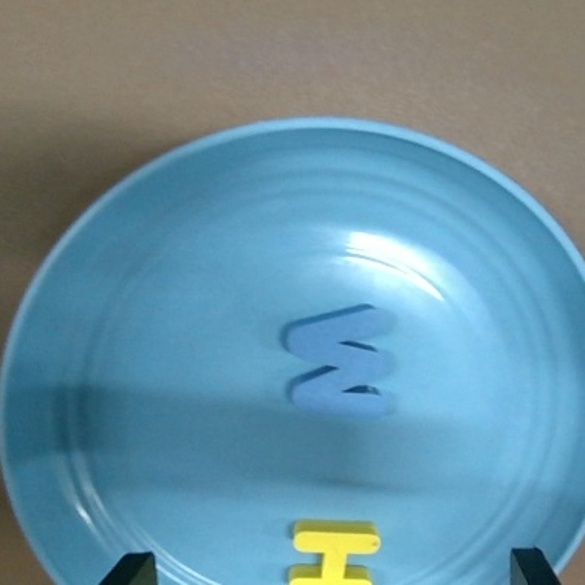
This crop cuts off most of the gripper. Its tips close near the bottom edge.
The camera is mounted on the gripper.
Q: Should the end effector go left or right so it's aligned with the blue plate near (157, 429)?
A: Left
Q: Tool tip moves 3.2 cm along its heading. Still short of the blue plate afterwards? Return a boolean.
A: True
